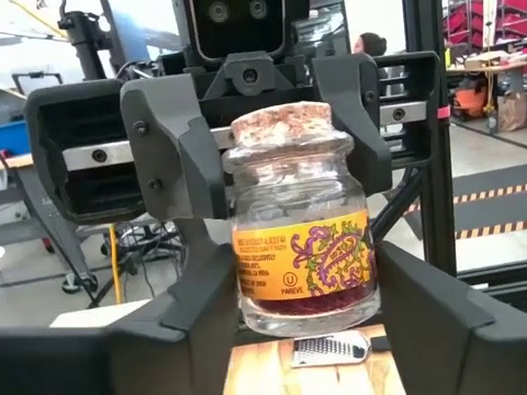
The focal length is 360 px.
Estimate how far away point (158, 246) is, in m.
2.818
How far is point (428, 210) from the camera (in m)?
0.497
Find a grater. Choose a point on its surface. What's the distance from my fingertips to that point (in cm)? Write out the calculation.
Where the fingertips would meet: at (308, 262), depth ≈ 11.0 cm
Grater: at (328, 350), depth ≈ 52.6 cm
Ahead = object depth - fingertip depth = 52.6 - 11.0 = 41.6 cm
Right of the fingertips ≈ 7.0 cm
Down from the fingertips ≈ 20.4 cm
Distance = sqrt(ahead^2 + right^2 + down^2) = sqrt(41.6^2 + 7.0^2 + 20.4^2) = 46.9 cm
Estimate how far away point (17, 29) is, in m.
4.131
